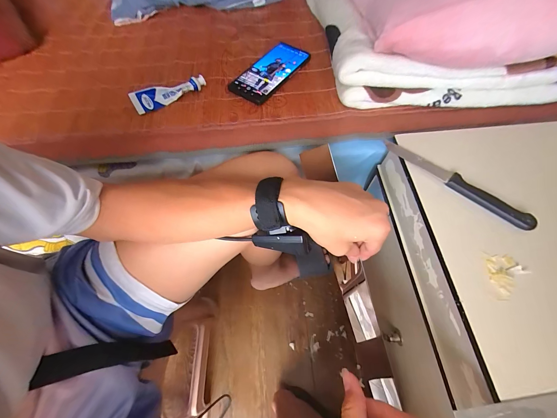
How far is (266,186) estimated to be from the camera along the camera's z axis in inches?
10.03

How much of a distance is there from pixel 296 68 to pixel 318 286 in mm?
616

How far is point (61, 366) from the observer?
0.28 meters

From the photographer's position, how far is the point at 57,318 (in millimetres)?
300

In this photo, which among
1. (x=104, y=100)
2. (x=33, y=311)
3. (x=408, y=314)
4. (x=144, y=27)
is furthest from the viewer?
(x=144, y=27)

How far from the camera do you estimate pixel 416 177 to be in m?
0.31

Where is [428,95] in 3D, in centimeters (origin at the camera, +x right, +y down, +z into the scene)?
(24.1, -18.3, 38.3)

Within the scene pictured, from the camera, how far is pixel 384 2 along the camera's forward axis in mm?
407

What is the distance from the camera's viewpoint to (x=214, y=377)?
0.66 metres

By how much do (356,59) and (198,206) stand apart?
30.6 centimetres

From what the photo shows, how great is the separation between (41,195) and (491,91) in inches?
24.03

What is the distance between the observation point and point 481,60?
32.2 cm

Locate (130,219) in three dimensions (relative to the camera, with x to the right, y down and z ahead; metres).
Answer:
(-0.165, 0.012, 0.266)

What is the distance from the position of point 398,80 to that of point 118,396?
0.59 meters

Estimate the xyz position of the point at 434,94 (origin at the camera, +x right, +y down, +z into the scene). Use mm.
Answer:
(250, -184, 382)

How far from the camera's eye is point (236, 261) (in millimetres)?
764

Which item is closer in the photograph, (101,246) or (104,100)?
(101,246)

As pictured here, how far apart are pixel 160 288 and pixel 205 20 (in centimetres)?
60.9

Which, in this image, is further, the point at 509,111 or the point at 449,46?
the point at 509,111

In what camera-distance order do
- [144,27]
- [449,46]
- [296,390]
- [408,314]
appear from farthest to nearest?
[296,390]
[144,27]
[408,314]
[449,46]

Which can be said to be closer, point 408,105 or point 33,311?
point 33,311

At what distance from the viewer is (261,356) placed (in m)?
0.69

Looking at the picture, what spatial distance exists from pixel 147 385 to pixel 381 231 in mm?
424
